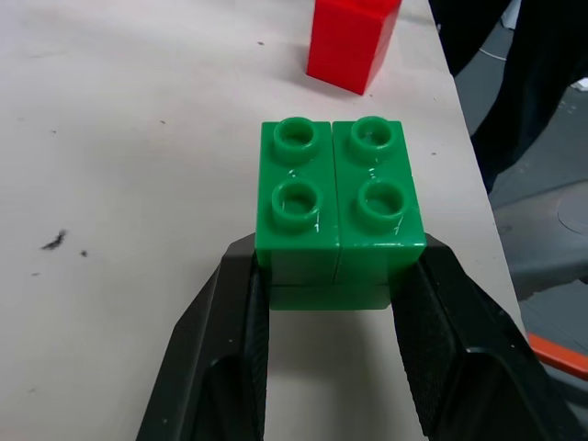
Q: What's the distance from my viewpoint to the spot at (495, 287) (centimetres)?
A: 12.7 cm
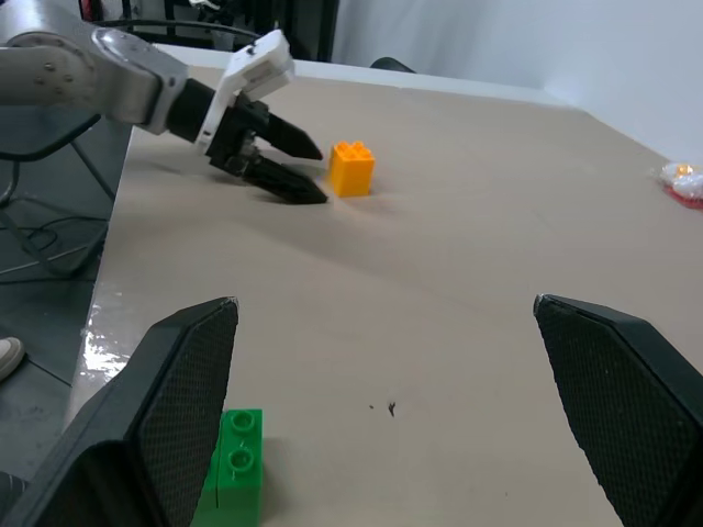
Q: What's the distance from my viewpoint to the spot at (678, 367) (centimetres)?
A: 6.6 cm
